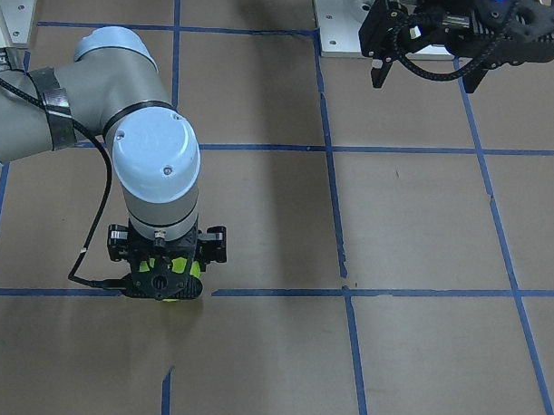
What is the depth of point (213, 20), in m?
1.102
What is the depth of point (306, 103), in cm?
102.6
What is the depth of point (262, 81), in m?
1.042
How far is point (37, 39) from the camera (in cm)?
106.3
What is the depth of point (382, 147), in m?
0.988
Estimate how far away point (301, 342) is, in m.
0.829
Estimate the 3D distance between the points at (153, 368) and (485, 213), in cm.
53.5
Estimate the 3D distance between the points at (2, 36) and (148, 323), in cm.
41.1
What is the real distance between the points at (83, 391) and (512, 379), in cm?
54.8
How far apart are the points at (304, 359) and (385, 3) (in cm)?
47.0
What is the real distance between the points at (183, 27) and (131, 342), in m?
0.559
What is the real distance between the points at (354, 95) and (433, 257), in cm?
30.0
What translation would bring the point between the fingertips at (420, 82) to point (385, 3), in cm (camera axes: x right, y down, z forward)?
-5.7, -5.0, -9.0
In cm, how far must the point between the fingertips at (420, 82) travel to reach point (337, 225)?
33.5
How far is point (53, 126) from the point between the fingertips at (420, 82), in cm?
35.6
